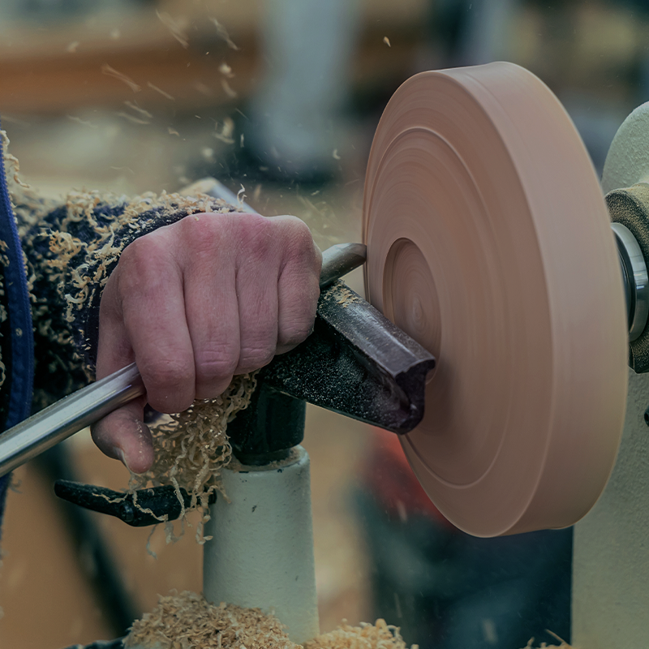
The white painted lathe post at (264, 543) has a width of 55 millimeters.
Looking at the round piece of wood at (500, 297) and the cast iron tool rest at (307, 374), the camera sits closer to the round piece of wood.
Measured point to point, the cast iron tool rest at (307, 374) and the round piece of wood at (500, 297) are 108 millimeters apart.
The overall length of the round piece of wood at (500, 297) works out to 186 millimeters.
